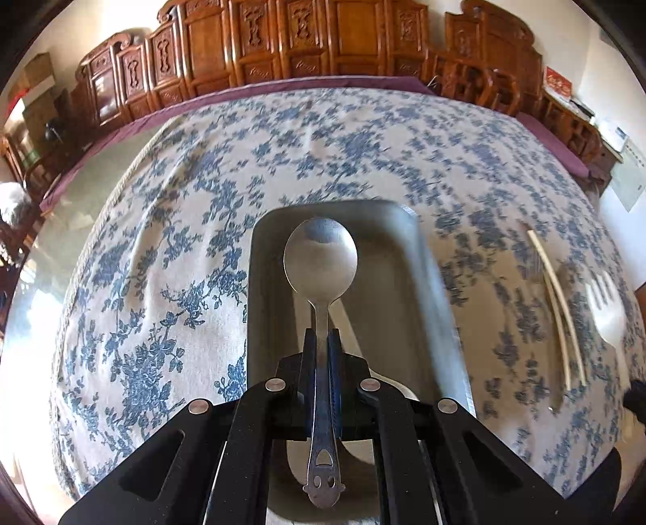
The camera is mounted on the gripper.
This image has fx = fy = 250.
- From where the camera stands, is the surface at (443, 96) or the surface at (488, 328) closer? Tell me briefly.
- the surface at (488, 328)
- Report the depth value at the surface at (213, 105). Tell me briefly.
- 46.1 cm from the camera.
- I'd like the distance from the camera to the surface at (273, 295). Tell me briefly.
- The surface at (273, 295) sits about 18.7 cm away.
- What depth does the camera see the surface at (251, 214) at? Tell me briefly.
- Approximately 25.4 cm.
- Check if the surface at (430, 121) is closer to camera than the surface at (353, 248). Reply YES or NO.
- NO
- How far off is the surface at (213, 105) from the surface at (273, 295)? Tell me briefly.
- 56.0 cm
